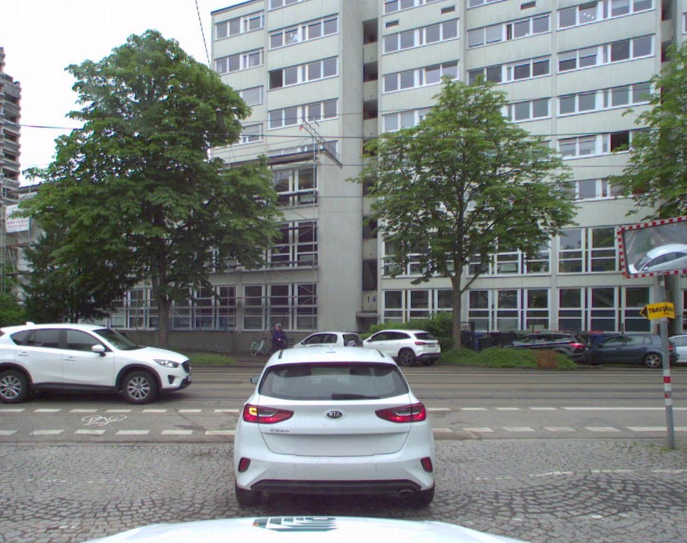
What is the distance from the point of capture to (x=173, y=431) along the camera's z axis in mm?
7759

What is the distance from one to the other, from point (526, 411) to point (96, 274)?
19351mm

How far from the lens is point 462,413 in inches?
386

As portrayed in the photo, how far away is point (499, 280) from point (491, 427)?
27.8 metres

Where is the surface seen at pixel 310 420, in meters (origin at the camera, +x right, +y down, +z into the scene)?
(-0.29, 1.20, 4.03)

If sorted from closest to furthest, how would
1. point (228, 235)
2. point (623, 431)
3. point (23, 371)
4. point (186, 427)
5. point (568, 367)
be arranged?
point (186, 427), point (623, 431), point (23, 371), point (568, 367), point (228, 235)

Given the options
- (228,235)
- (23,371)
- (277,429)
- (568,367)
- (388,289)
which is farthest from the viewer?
(388,289)

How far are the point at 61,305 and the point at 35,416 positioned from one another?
18.2 metres

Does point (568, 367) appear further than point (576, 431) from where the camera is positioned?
Yes

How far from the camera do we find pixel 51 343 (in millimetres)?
10850

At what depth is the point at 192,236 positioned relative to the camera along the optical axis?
22.4 meters

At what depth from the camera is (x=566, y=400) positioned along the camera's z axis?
1160 centimetres

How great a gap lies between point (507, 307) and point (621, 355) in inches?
468

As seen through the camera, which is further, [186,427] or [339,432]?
[186,427]

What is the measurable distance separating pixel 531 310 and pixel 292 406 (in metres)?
33.0

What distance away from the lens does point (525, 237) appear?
21.7 meters

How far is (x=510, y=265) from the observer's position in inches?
1400

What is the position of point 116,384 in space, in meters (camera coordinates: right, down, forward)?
(-4.79, 2.31, 9.98)

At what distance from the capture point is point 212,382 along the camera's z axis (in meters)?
13.7

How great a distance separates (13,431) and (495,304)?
31.7 m

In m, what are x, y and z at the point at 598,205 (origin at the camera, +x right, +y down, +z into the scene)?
(15.52, -3.86, 33.97)

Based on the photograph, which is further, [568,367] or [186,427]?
[568,367]

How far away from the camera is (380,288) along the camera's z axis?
118ft
